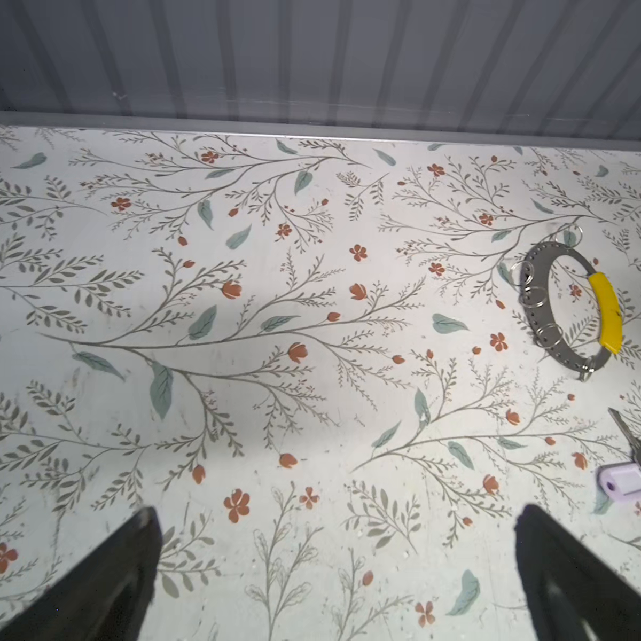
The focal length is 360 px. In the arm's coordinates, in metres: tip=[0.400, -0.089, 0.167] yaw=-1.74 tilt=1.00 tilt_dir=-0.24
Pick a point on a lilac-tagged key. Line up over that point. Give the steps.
Lilac-tagged key: at (623, 479)
Going straight down, the gripper lands at: (304, 540)
Gap right in the image ~ 0.235 m
Gap up in the image ~ 0.035 m
Image right, in the arm's axes = (cos(yaw), sin(yaw)) = (cos(-1.74), sin(-1.74)) = (-0.168, -0.986)
Image up, in the arm's axes = (-sin(yaw), cos(yaw)) = (0.986, -0.168)
Move = gap right * image right + gap up * image up = 0.235 * (-0.168, -0.986) + 0.035 * (0.986, -0.168) = (-0.005, -0.238) m
Target = tip + move = (0.400, -0.089) + (-0.005, -0.238) = (0.395, -0.327) m
Length of the move = sqrt((-0.005)**2 + (-0.238)**2) = 0.238 m
Lined up to begin with (within 0.02 m)? 0.238 >= 0.02, so no
